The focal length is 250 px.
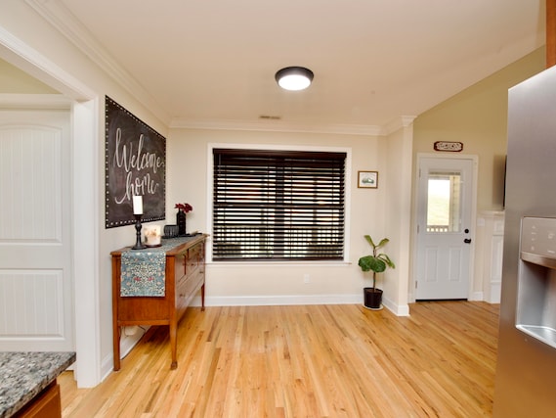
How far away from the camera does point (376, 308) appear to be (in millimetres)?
3221

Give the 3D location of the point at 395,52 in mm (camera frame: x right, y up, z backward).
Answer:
(819, 1096, -1734)

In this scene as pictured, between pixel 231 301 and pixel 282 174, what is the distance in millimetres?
1826

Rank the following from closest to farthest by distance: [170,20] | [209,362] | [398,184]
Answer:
[170,20] < [209,362] < [398,184]

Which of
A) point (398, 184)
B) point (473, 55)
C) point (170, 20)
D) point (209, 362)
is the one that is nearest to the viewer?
point (170, 20)

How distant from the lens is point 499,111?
3.24 m

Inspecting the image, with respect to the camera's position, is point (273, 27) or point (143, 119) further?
point (143, 119)

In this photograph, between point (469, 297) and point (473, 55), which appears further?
point (469, 297)

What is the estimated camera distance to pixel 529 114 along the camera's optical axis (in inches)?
36.9

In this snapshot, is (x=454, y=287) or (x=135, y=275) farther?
(x=454, y=287)

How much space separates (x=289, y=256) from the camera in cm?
340

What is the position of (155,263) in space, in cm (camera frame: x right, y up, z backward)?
(-96, -43, -190)

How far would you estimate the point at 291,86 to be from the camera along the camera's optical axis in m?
2.03

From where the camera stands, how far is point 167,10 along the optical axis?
137 centimetres

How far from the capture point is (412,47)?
5.51 ft

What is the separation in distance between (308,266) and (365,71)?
2.35 metres

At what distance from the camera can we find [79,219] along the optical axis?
5.63ft

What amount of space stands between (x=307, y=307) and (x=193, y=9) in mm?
3183

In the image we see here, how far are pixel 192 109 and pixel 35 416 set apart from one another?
2781 millimetres

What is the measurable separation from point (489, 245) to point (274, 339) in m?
3.34

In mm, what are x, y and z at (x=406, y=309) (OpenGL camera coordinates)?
(1583, -1248, -3070)

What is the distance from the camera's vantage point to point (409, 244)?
3.31 meters

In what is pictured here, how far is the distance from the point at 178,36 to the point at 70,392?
2.57 meters
